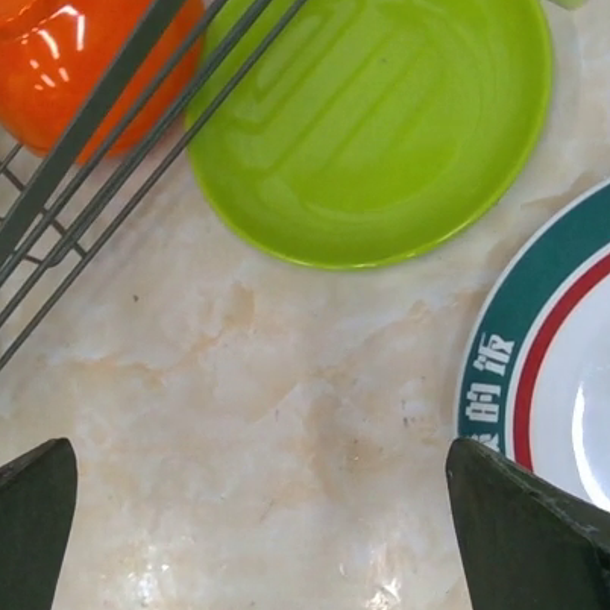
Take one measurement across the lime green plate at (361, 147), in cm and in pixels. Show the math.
Real size ≈ 14.0 cm
Edge pixels: (202, 130), (539, 130)
Size in the image = 539 − 202 = 337 px
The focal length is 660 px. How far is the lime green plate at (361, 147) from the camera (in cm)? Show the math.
Depth = focal length × real size ÷ size in the image = 660 × 14.0 ÷ 337 = 27.4 cm
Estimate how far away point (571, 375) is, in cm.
24.1
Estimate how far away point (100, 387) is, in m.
0.311
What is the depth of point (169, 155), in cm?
29.2
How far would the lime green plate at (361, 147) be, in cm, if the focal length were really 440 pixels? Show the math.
Depth = focal length × real size ÷ size in the image = 440 × 14.0 ÷ 337 = 18.3 cm
